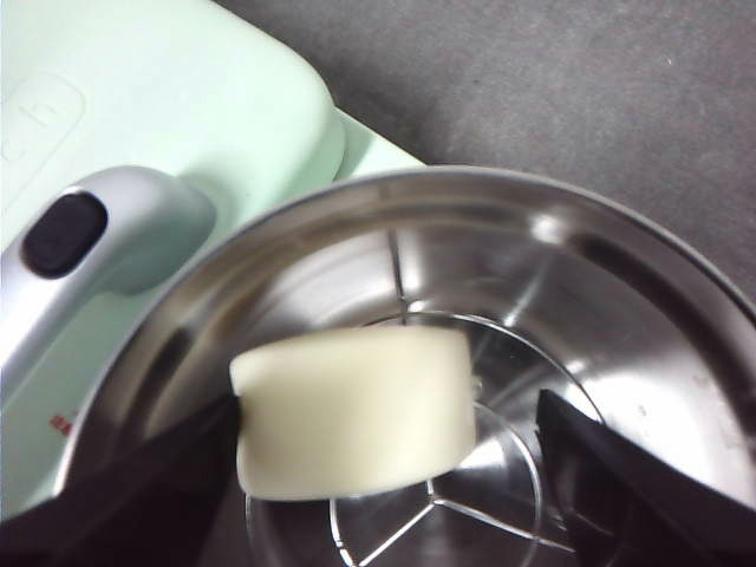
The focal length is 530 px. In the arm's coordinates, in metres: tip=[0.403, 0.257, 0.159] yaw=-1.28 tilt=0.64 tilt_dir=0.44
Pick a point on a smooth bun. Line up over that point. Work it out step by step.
Smooth bun: at (356, 427)
Spot straight below the gripper: (391, 409)
Gap right in the image: about -0.007 m
Gap up in the image: about -0.004 m
Image right, in the arm's axes = (cos(yaw), sin(yaw)) = (cos(-1.28), sin(-1.28)) = (0.287, -0.958)
Image up, in the arm's axes = (-sin(yaw), cos(yaw)) = (0.958, 0.287)
Move = gap right * image right + gap up * image up = -0.007 * (0.287, -0.958) + (-0.004) * (0.958, 0.287) = (-0.006, 0.006) m
Goal = tip + move = (0.403, 0.257) + (-0.006, 0.006) = (0.397, 0.263) m
Length of the move = sqrt((-0.006)^2 + 0.006^2) = 0.008 m
Lined up to begin with (within 0.02 m)? 0.008 < 0.02, so yes
